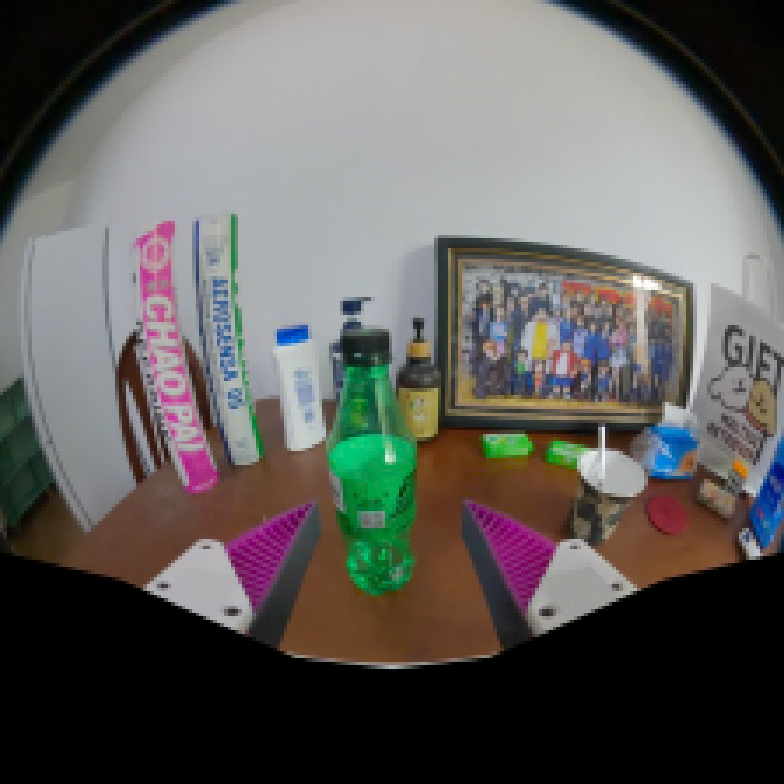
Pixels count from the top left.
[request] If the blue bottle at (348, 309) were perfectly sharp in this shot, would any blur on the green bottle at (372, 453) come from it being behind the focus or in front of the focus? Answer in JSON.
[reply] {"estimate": "in front of the focus"}
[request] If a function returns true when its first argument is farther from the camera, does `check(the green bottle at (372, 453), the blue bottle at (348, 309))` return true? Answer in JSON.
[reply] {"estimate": "no"}
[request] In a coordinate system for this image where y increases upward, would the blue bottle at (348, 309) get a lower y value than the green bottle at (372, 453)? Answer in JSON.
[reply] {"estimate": "no"}
